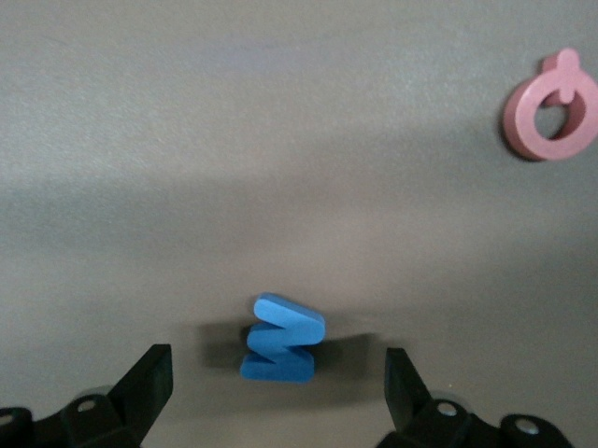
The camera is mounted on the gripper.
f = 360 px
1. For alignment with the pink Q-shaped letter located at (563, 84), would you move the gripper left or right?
right
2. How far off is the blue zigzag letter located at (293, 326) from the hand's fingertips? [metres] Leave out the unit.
0.027
